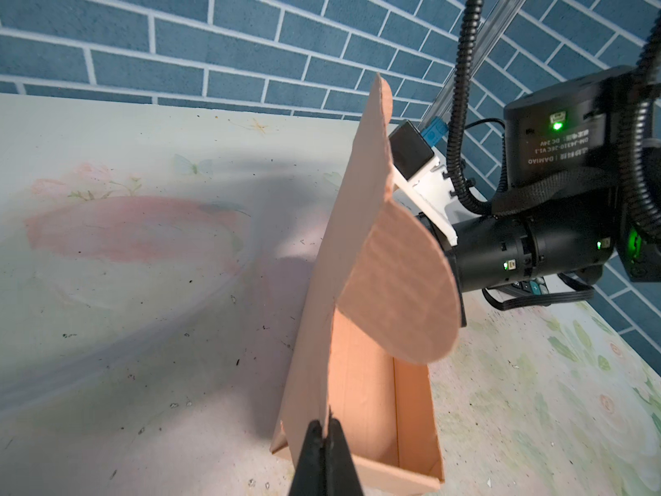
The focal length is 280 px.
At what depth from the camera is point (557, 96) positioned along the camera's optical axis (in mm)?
176

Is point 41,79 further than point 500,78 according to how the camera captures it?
No

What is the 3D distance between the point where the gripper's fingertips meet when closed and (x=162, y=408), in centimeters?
14.8

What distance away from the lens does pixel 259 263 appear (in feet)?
0.930

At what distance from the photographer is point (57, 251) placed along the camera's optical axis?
214 mm

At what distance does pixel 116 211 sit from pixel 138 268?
64 mm

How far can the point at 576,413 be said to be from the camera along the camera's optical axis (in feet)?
1.143

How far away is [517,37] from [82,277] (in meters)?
0.849

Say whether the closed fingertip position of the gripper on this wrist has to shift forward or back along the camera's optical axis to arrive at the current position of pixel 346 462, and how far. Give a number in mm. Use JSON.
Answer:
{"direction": "back", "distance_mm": 23}

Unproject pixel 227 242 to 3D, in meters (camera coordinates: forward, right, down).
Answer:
(0.284, -0.106, -0.004)

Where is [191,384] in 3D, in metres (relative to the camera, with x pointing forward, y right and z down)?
(0.194, -0.102, 0.094)

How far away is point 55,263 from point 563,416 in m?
0.543

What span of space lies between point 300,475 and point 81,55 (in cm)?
43.5

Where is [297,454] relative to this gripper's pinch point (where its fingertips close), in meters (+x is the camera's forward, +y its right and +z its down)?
(0.025, -0.011, 0.026)

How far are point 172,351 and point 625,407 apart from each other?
596mm

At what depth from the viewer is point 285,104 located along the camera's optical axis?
498 mm

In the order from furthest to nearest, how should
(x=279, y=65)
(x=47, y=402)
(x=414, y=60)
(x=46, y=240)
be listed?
(x=414, y=60) → (x=279, y=65) → (x=46, y=240) → (x=47, y=402)

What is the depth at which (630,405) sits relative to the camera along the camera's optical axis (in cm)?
40.7

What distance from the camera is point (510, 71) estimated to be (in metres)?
0.656

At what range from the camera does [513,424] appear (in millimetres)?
293

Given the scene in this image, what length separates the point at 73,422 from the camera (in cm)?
15.6

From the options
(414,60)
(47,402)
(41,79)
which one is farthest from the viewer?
(414,60)

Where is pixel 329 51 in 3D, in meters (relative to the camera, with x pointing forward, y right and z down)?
(0.473, -0.003, -0.293)

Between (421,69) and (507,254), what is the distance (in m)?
0.556

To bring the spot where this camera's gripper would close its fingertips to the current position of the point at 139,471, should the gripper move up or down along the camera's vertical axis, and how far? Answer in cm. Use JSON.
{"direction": "down", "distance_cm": 6.8}

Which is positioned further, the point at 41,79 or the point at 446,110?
the point at 446,110

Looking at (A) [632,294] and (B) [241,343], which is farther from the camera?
(A) [632,294]
